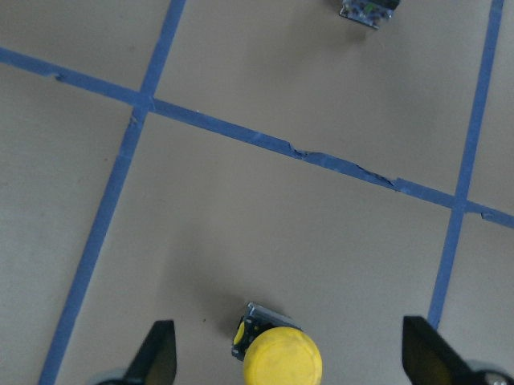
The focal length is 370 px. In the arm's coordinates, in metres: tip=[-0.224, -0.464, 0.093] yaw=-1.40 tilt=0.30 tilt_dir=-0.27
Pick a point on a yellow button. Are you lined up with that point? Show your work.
Yellow button: pixel (283, 356)
Where the gripper would land: (259, 299)
Error right in the image ≈ 0.004 m
Error up in the image ≈ -0.019 m
Image right, in the arm's axes = (cos(yaw), sin(yaw)) = (cos(-1.40), sin(-1.40)) = (0.170, -0.985)
Image up, in the arm's axes = (-sin(yaw), cos(yaw)) = (0.985, 0.170)
Move = error right × image right + error up × image up = 0.004 × (0.170, -0.985) + (-0.019) × (0.985, 0.170) = (-0.018, -0.007) m
Target = tip + move = (-0.224, -0.464) + (-0.018, -0.007) = (-0.242, -0.471) m
Length of the move = √((-0.018)² + (-0.007)²) = 0.019 m
Lined up (within 0.02 m)? 0.019 < 0.02, so yes
